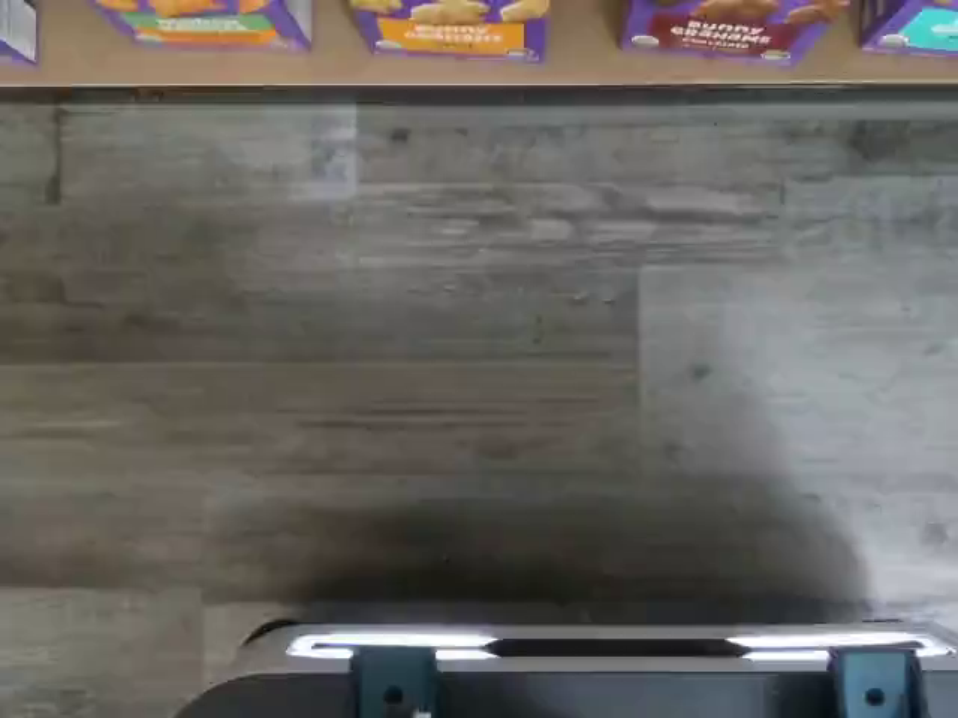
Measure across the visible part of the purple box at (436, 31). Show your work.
Actual span ≈ 13.7 cm
Edge pixels: (359, 31), (545, 31)
Span in the image = 545 - 359 = 186 px
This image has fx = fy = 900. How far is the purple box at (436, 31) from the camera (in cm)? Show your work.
Distance = focal length * actual span / span in the image = 900 * 13.7 / 186 = 66.3 cm
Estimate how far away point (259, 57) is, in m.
0.722
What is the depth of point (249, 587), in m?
0.799
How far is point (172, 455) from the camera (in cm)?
80.1
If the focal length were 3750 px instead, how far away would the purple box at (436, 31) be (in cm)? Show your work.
Distance = focal length * actual span / span in the image = 3750 * 13.7 / 186 = 276.2 cm
